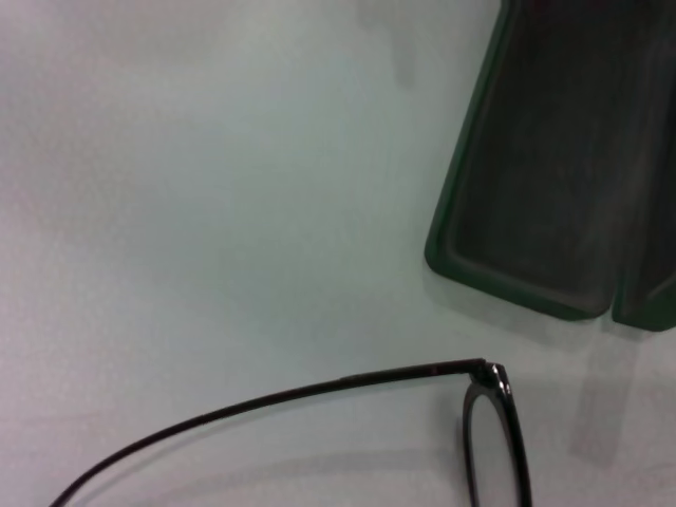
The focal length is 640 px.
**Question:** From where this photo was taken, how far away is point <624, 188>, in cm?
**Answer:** 23.7

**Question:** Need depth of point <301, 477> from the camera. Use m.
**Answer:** 0.213

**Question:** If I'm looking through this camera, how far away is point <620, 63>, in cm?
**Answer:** 24.9

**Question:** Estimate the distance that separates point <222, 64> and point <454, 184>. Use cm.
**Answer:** 9.4

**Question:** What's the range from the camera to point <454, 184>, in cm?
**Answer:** 22.9

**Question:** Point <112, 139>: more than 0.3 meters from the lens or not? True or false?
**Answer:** False

